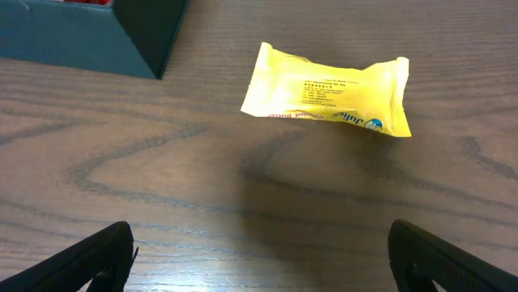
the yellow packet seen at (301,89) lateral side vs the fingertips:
right
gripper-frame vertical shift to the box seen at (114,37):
6.3 cm up
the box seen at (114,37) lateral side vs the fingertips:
left
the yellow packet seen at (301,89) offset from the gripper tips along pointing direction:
13.0 cm
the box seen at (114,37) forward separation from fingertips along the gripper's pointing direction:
12.6 cm
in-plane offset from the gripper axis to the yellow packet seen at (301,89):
3.4 cm right and 2.6 cm up
